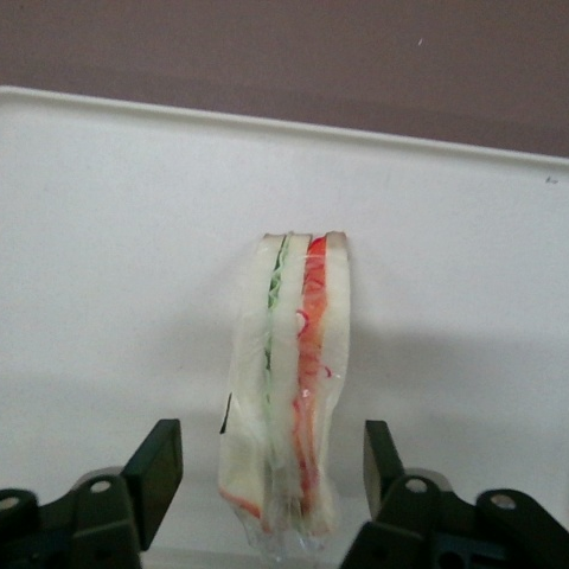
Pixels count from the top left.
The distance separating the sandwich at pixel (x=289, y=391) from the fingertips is 1 in.
